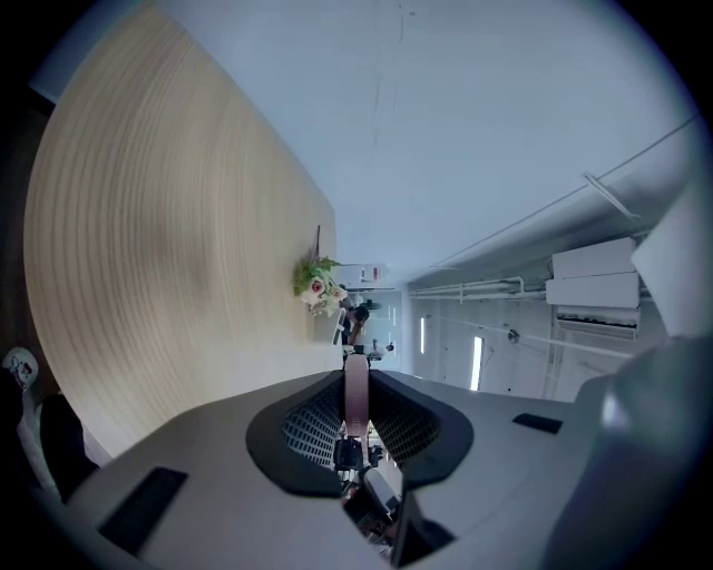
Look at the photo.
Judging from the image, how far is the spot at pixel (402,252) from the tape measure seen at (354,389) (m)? Around 2.122 m.
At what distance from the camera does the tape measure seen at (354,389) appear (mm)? Around 92 mm.
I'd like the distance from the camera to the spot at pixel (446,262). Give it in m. Around 2.634 m.
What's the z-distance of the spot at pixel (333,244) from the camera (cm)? Around 87.7 cm.
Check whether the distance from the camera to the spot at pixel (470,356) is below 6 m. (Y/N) Y.
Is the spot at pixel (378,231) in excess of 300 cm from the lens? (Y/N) N.
